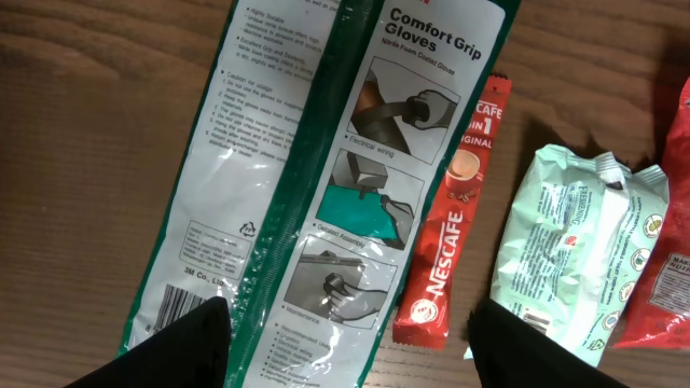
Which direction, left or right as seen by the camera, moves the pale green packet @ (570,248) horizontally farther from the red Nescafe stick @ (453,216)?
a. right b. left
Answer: a
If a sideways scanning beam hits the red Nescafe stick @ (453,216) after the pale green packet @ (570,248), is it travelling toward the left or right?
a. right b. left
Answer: b
